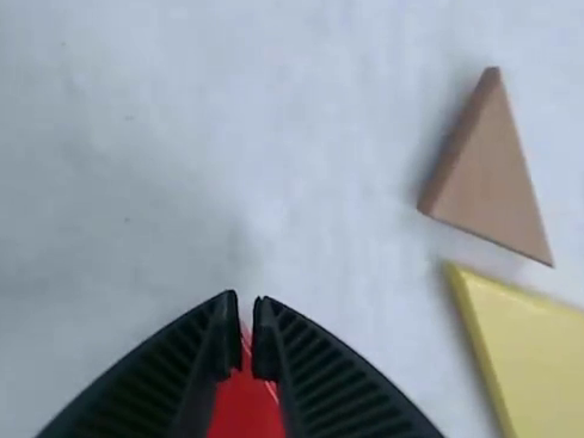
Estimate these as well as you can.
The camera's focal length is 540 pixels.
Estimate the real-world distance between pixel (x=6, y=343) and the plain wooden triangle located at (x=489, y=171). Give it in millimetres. 125 mm
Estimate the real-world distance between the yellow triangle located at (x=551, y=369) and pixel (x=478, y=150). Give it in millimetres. 58 mm
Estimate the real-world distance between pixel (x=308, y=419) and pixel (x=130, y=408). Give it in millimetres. 31 mm
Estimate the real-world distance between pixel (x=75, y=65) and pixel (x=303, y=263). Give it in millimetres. 69 mm
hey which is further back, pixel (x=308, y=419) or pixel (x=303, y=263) pixel (x=303, y=263)
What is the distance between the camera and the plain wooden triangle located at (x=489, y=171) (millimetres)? 121 mm
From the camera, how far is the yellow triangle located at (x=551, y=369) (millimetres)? 133 mm
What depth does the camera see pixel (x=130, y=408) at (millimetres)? 92 mm
